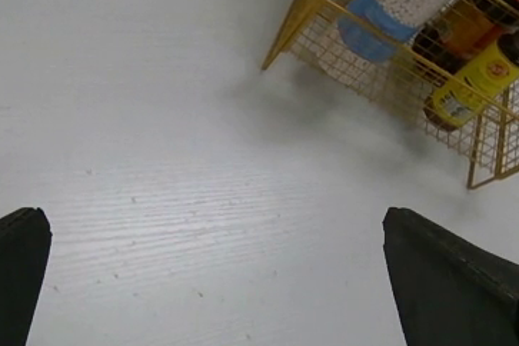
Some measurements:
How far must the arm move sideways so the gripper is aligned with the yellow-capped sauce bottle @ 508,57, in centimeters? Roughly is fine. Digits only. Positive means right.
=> 23
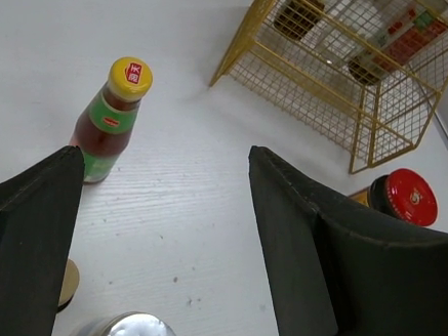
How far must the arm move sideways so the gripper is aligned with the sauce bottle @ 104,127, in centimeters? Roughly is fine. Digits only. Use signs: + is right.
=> -6
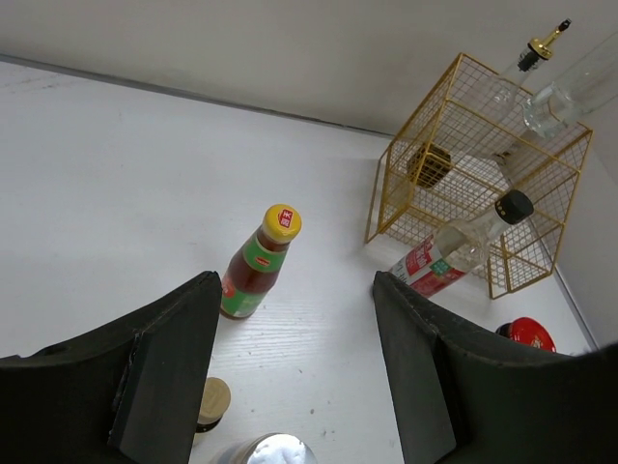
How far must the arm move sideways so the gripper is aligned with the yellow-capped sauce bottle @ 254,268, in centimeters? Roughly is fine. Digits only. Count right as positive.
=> -5
